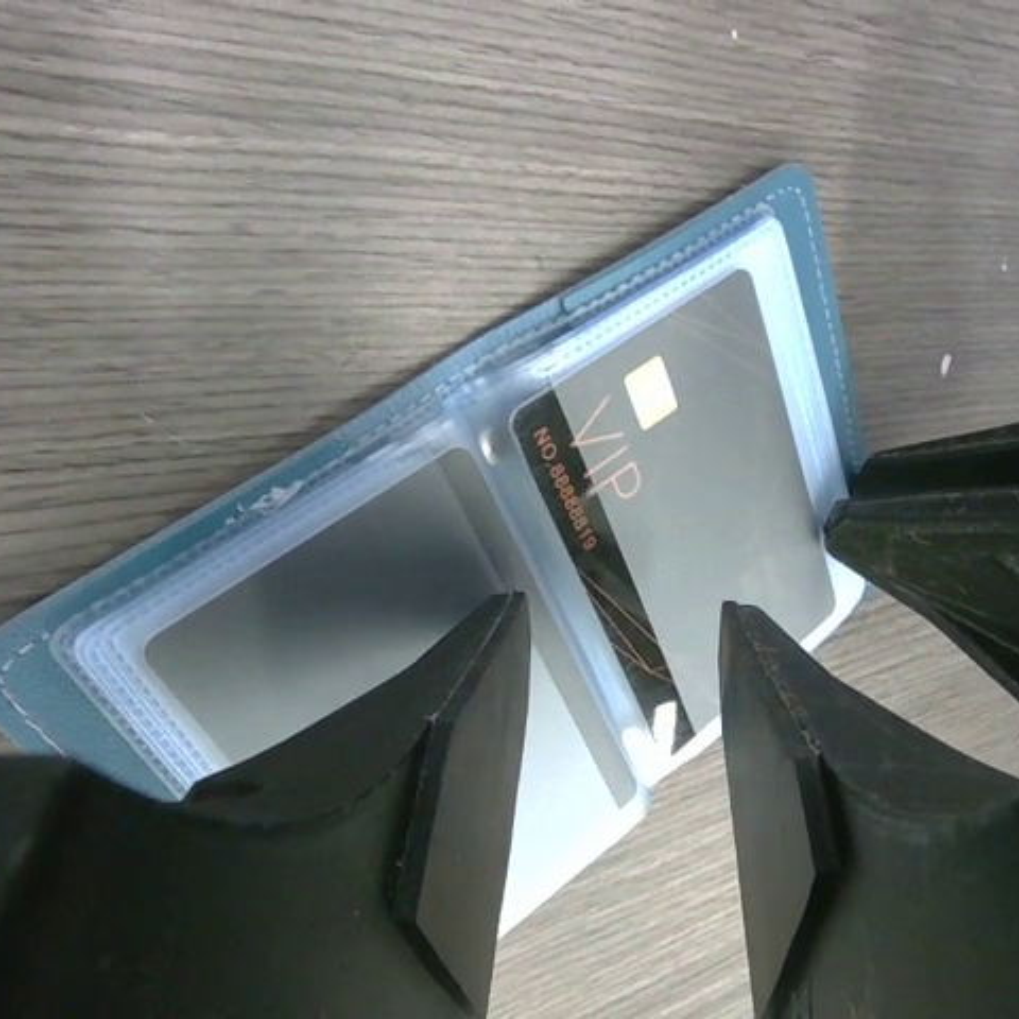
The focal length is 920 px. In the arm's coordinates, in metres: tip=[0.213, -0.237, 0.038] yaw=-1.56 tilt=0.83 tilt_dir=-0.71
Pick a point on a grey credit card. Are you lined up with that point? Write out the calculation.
Grey credit card: pixel (659, 451)
Going straight down, the gripper lands at: (551, 587)
Error right in the image ≈ 0.023 m
Error up in the image ≈ 0.023 m
Image right, in the arm's axes = (cos(yaw), sin(yaw)) = (cos(-1.56), sin(-1.56)) = (0.011, -1.000)
Image up, in the arm's axes = (-sin(yaw), cos(yaw)) = (1.000, 0.011)
Move = error right × image right + error up × image up = 0.023 × (0.011, -1.000) + 0.023 × (1.000, 0.011) = (0.023, -0.023) m
Target = tip + move = (0.213, -0.237) + (0.023, -0.023) = (0.236, -0.260) m
Distance to move = √(0.023² + (-0.023)²) = 0.033 m
Lined up (within 0.02 m)? 0.033 ≥ 0.02, so no
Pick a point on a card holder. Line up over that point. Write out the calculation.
Card holder: pixel (601, 468)
Going straight down, the gripper lands at: (551, 587)
Error right in the image ≈ 0.010 m
Error up in the image ≈ 0.021 m
Image right, in the arm's axes = (cos(yaw), sin(yaw)) = (cos(-1.56), sin(-1.56)) = (0.011, -1.000)
Image up, in the arm's axes = (-sin(yaw), cos(yaw)) = (1.000, 0.011)
Move = error right × image right + error up × image up = 0.010 × (0.011, -1.000) + 0.021 × (1.000, 0.011) = (0.021, -0.010) m
Target = tip + move = (0.213, -0.237) + (0.021, -0.010) = (0.234, -0.247) m
Distance to move = √(0.021² + (-0.010)²) = 0.023 m
Lined up to begin with (within 0.02 m)? 0.023 ≥ 0.02, so no
